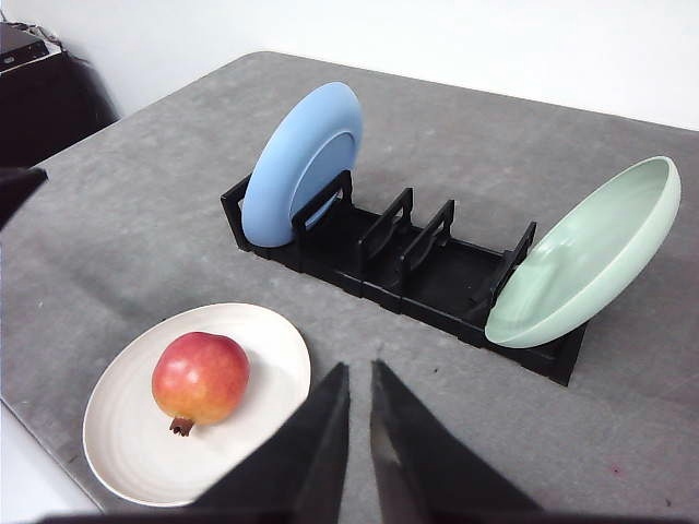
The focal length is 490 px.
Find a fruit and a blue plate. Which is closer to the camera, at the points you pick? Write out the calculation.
Fruit: pixel (202, 370), depth: about 39.6 cm
Blue plate: pixel (314, 144), depth: about 47.3 cm
Comparison: 39.6 < 47.3
Closer to the camera: fruit
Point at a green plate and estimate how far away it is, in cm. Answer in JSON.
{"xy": [605, 240], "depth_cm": 44.2}
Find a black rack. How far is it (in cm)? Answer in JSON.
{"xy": [421, 273], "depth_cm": 53.9}
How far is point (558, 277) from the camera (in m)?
0.475
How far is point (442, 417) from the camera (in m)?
0.424
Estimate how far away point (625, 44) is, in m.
0.683
